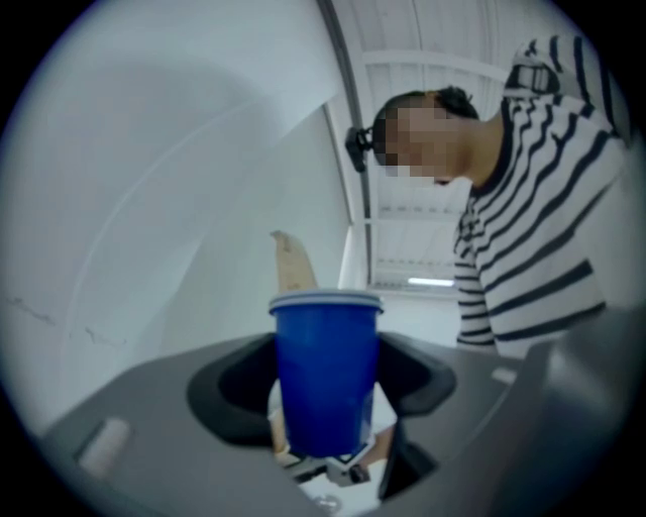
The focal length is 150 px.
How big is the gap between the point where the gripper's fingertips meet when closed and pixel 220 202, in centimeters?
20.6

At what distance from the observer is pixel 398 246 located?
2846 mm

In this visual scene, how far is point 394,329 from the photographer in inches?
158.27

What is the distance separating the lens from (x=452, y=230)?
205.8 centimetres

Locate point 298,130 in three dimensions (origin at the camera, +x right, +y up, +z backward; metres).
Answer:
(-0.129, 0.653, -0.640)

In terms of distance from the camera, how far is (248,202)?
42.7cm

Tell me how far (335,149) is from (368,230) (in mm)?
1688

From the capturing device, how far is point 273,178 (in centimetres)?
52.1

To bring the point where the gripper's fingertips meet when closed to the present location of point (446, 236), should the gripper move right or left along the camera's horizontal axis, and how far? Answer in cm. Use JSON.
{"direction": "right", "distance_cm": 213.8}

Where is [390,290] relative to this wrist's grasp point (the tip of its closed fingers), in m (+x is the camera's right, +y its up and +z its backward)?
(2.037, -0.936, -4.306)

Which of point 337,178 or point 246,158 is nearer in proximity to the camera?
point 246,158

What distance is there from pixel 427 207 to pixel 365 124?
1438 mm

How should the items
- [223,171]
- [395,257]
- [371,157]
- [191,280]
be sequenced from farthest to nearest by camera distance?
[395,257]
[371,157]
[191,280]
[223,171]

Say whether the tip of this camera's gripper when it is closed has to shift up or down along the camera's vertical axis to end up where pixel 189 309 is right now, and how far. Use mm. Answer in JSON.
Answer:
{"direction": "down", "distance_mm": 60}

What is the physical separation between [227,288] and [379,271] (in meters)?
3.619

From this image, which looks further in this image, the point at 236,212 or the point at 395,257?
the point at 395,257

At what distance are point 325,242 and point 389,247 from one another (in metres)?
2.217

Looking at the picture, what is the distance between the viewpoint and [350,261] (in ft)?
6.024

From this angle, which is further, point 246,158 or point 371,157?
point 371,157

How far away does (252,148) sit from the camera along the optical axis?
0.704 feet

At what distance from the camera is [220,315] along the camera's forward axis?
0.347m

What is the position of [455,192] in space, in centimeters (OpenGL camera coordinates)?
(168.4, 84.2, -149.2)

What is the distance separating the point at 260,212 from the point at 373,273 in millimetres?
3523

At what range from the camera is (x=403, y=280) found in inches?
160.16

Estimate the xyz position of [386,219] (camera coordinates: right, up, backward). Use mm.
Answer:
(879, 545, -2022)

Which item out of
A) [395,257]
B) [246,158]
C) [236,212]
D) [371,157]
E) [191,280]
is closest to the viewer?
[246,158]

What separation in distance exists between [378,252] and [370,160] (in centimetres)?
218.0
